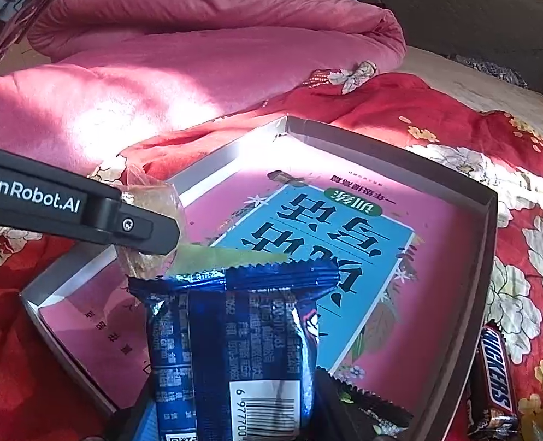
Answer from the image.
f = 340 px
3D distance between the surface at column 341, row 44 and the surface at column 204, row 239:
0.635 m.
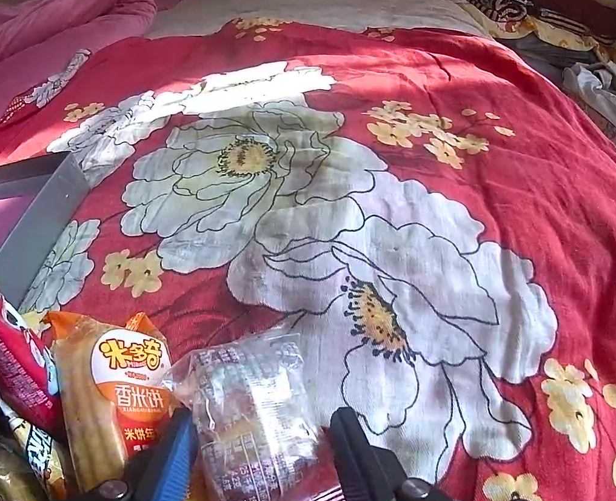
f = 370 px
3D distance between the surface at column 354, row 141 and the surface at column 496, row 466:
0.189 m.
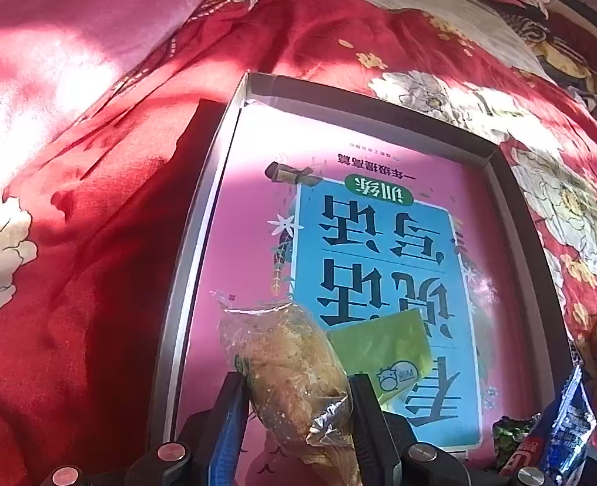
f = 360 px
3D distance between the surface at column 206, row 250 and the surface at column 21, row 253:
0.120 m.
